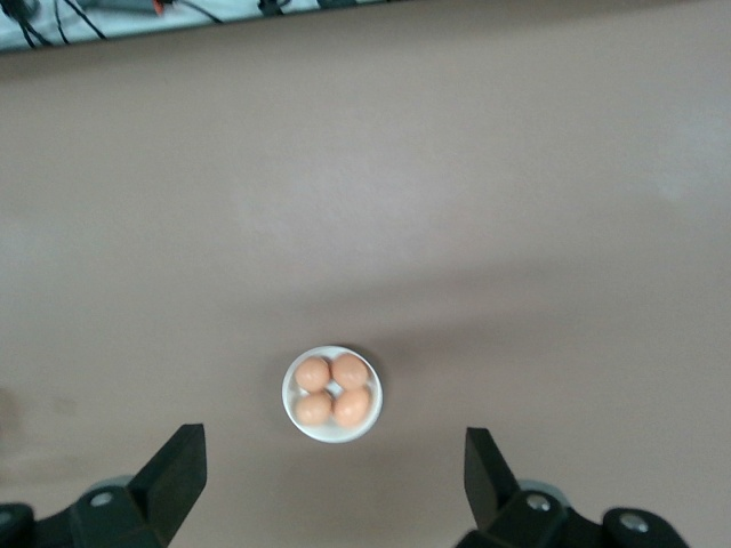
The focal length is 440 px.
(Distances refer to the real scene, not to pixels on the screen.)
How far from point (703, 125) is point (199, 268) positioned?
0.66 m

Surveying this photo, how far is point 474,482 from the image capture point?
0.13m

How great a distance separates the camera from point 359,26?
0.54 m

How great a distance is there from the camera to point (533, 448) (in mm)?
589

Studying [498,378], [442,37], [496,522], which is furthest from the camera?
[498,378]

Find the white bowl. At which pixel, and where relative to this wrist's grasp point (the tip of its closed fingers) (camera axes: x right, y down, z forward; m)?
(331,393), offset (-0.036, 0.090, 0.399)

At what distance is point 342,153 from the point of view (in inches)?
21.73

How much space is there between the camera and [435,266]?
566mm

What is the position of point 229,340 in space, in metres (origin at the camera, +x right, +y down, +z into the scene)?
(-0.182, 0.085, 0.577)

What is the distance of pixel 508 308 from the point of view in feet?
1.87

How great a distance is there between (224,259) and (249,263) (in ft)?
0.11

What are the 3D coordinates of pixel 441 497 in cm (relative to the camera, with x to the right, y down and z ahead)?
(9.9, 30.1, 59.7)

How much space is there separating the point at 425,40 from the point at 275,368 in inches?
17.86

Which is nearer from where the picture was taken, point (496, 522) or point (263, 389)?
point (496, 522)

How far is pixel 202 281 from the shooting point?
57.0cm

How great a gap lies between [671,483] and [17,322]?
899 mm

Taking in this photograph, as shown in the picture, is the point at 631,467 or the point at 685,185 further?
the point at 631,467

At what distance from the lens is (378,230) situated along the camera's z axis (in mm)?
561
